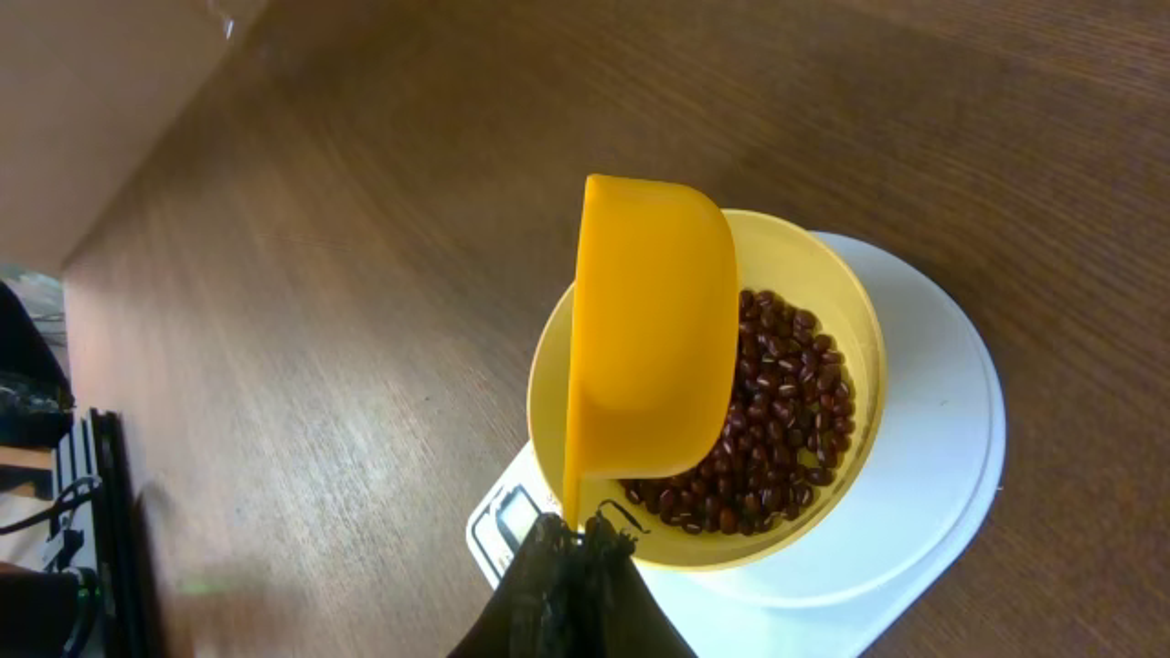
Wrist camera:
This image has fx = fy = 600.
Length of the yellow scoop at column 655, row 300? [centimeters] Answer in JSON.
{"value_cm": 5.5}
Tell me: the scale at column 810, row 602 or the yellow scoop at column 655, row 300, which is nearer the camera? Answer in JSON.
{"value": "yellow scoop"}
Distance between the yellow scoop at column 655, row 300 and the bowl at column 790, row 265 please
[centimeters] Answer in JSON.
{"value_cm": 12.0}
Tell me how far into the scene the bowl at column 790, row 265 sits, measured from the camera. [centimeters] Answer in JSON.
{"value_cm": 20.5}
